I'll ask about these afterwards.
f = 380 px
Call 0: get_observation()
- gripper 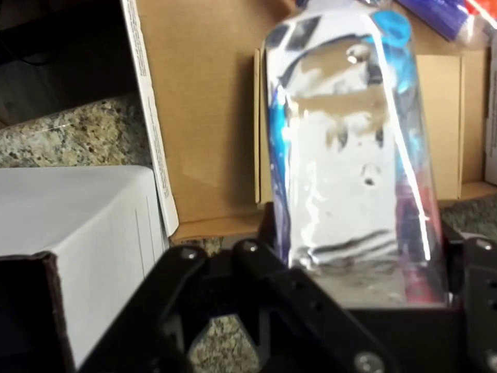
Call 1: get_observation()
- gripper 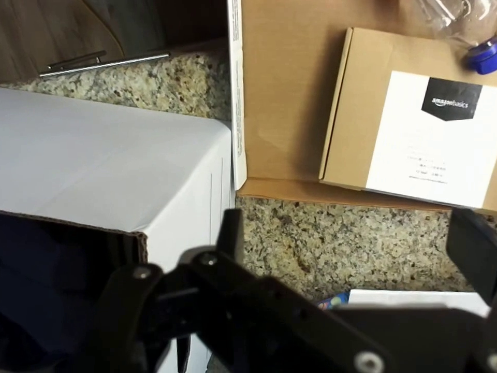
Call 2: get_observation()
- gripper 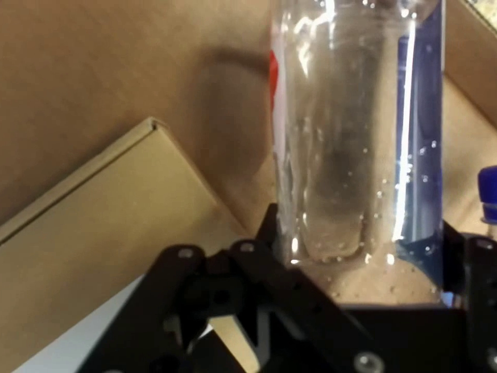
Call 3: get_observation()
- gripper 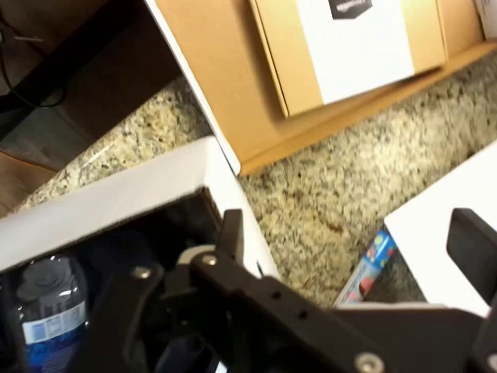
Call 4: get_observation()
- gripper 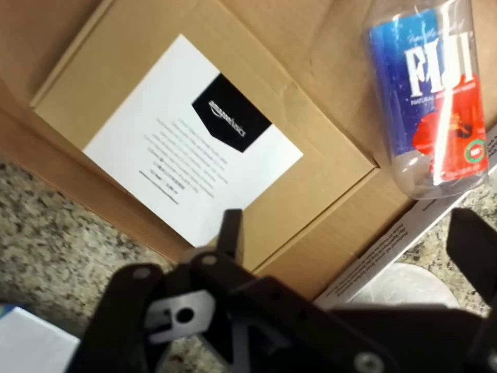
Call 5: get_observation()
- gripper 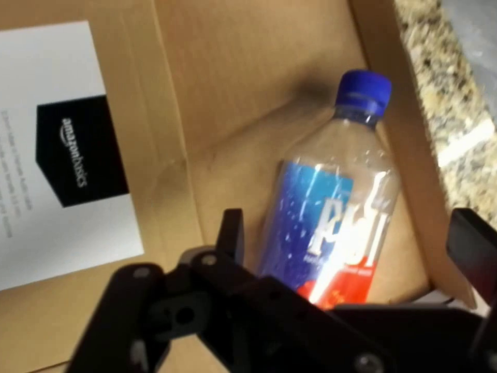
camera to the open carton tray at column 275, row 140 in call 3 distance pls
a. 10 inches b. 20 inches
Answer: b.
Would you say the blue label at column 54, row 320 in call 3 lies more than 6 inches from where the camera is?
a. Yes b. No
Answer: a.
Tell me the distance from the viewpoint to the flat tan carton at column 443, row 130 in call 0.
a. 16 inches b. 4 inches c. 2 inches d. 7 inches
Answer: a.
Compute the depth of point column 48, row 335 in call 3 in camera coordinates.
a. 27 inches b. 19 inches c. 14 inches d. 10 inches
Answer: c.
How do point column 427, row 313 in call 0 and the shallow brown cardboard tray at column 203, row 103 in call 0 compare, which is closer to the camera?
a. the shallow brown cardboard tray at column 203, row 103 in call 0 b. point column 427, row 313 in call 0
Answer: b.
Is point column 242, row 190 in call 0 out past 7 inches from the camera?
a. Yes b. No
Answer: a.
